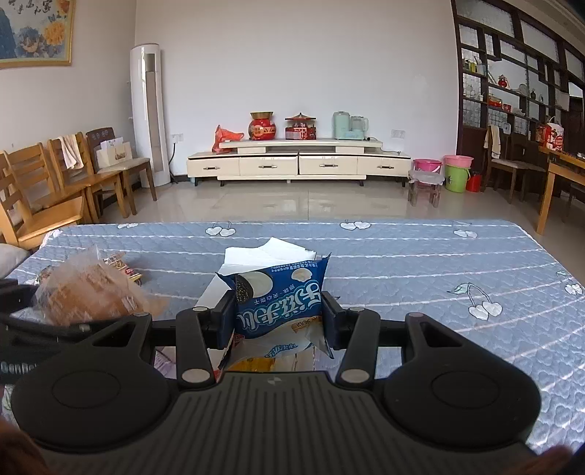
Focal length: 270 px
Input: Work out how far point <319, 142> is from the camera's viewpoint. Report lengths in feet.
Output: Maybe 8.1 ft.
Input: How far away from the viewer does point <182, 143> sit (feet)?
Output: I'd estimate 9.3 ft.
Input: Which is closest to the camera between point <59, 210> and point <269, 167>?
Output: Looks like point <59, 210>.
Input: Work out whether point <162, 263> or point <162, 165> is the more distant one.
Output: Point <162, 165> lies farther out.
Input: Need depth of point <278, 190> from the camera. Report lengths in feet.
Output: I'd estimate 8.6 ft.
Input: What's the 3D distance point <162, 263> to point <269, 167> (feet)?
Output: Straight line: 7.4 ft.
